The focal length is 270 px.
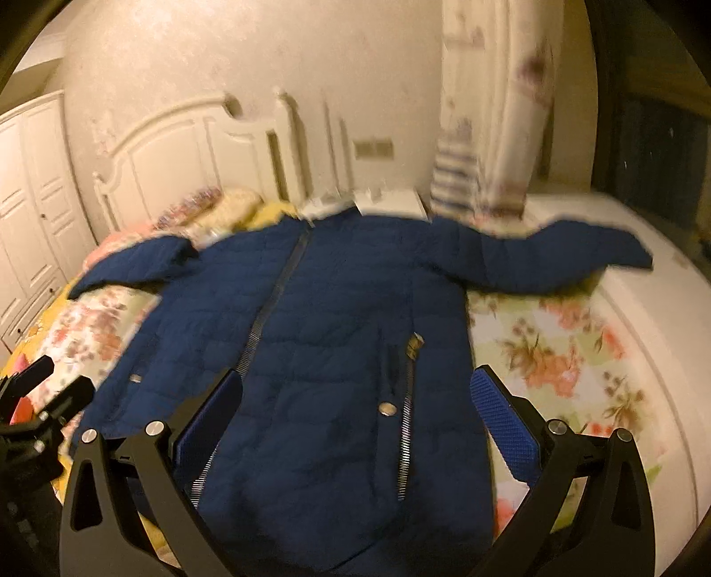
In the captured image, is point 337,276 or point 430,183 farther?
point 430,183

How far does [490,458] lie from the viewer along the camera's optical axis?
0.603ft

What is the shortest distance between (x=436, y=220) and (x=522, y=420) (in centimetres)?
45.0

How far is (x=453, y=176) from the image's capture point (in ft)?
2.90

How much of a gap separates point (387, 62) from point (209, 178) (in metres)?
1.03

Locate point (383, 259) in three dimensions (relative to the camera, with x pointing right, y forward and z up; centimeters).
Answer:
(4.0, 42.0, 5.1)

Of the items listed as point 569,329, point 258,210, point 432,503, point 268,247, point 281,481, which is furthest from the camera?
point 258,210

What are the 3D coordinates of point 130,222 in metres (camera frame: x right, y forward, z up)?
(-1.496, 1.302, 0.468)

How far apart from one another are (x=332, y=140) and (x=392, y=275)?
1.00 metres

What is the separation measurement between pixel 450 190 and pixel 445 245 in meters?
0.62

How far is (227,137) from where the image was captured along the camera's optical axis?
41.25 inches

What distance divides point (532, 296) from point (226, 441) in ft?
1.43

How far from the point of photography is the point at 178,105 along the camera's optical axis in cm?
90.0

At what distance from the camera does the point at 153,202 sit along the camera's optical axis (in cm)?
123.5

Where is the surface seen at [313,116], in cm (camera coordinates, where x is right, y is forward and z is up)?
(-19.6, 103.5, 79.4)

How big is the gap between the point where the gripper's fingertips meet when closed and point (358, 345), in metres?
0.17

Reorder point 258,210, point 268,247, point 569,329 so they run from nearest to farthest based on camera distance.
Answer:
point 569,329 < point 268,247 < point 258,210

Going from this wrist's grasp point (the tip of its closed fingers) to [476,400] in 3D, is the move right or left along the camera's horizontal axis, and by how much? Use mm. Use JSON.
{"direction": "right", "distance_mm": 48}

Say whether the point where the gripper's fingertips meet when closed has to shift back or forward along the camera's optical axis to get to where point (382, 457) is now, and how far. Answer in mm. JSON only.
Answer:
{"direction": "forward", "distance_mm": 69}

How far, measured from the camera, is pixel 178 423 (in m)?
0.07

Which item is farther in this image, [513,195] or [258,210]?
[258,210]

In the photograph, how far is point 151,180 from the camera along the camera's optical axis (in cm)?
115.0

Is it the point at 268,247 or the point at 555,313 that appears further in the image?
the point at 268,247

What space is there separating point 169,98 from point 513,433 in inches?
67.42

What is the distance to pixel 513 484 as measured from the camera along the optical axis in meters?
0.16

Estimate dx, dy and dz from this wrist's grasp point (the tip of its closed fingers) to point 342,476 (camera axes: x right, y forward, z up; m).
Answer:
(-0.013, 0.058, -0.113)

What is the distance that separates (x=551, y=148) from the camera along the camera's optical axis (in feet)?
1.99
